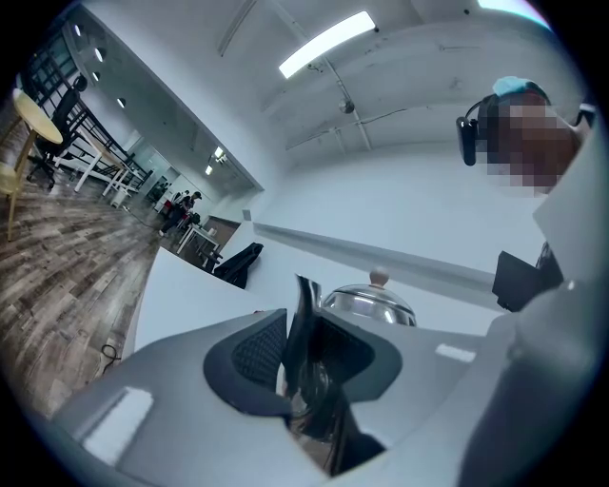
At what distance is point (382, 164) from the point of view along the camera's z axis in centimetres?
143.9

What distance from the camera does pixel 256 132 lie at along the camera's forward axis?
7.081 feet

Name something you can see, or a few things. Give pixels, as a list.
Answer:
- spout (306, 324)

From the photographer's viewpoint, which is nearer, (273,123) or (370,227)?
(370,227)

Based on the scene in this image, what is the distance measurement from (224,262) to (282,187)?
1.699m

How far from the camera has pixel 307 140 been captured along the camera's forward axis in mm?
2167

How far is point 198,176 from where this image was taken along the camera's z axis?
182.35 inches

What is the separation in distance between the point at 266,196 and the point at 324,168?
44.59 inches

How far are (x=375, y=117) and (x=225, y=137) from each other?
2.197 metres

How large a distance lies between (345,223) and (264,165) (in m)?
2.030

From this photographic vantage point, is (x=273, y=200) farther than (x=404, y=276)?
Yes

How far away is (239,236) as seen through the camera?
242.2 cm

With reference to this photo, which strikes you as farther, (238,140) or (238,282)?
(238,140)

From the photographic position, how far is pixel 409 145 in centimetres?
135.8

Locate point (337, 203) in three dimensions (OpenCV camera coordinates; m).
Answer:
(0.360, -0.411, 1.468)

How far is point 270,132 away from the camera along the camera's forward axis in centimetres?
233.2

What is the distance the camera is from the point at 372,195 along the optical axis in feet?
4.126

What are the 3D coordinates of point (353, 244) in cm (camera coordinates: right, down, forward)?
(41.2, 2.7, 114.0)
